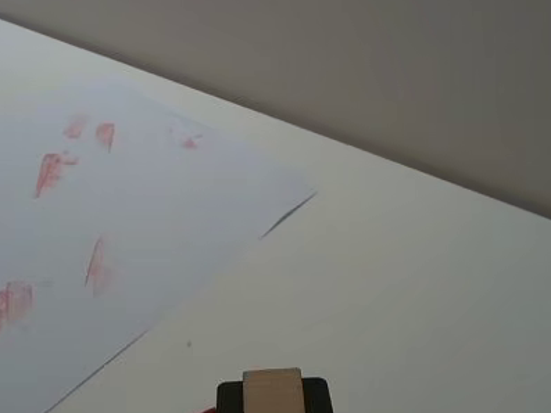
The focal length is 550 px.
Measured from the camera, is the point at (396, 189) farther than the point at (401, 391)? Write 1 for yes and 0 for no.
1
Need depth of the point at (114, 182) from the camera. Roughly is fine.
35 cm
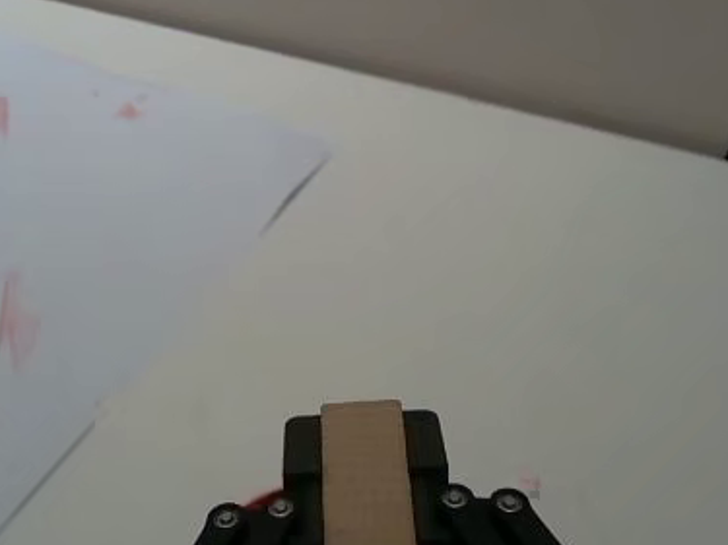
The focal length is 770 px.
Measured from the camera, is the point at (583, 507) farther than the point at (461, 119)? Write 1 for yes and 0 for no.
0
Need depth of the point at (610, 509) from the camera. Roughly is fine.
23 cm
